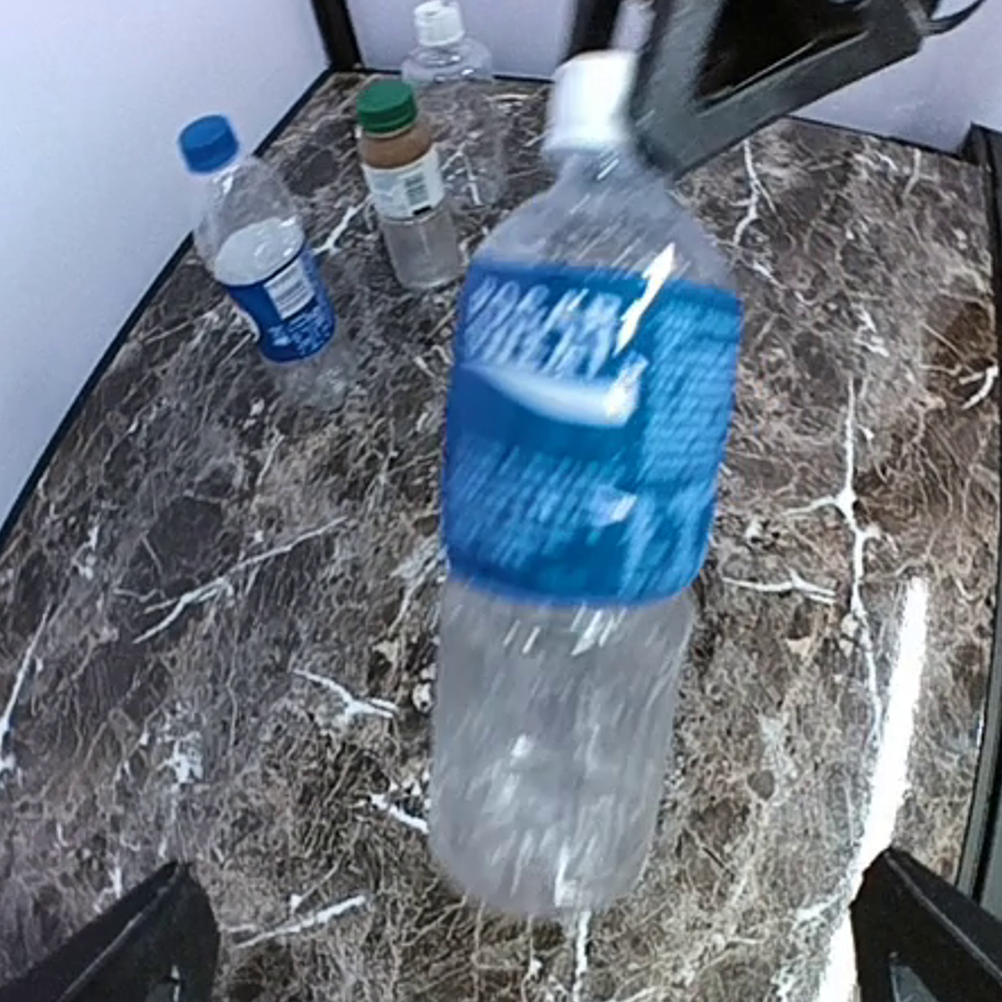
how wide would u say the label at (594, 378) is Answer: 0.056 meters
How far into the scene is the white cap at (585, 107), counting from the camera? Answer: 0.140 meters
